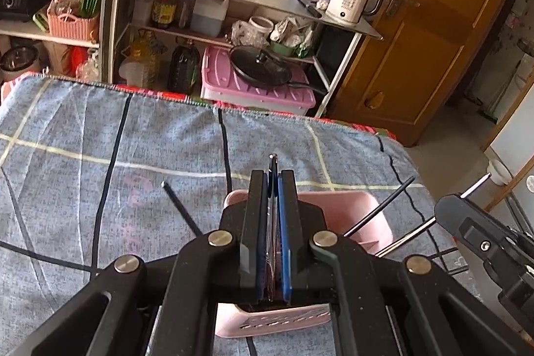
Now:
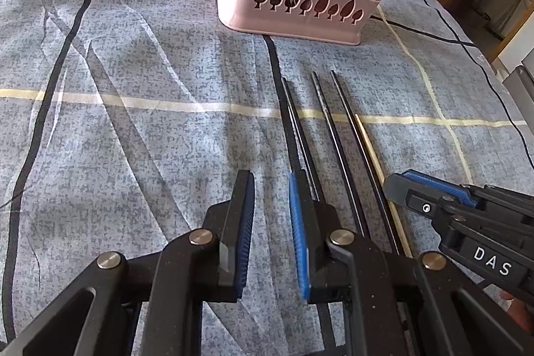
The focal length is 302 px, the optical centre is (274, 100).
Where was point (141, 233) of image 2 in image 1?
out of view
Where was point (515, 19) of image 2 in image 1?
[508, 101]
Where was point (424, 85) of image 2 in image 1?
hidden
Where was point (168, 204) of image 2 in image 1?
out of view
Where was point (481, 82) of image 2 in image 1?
hidden
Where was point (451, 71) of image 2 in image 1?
hidden
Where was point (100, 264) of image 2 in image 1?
on the gripper
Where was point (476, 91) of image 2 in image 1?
hidden
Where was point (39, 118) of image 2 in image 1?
out of view
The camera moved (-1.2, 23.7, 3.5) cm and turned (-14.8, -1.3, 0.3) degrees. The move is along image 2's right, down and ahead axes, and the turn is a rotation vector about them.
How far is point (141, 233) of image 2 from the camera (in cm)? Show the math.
Match in image 1: out of view, so can't triangulate
Depth by eye ≈ 13.0 cm
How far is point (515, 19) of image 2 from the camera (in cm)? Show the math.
Match in image 1: (508, 101)
Lens distortion: too large to triangulate
Depth by eye ≈ 288.6 cm
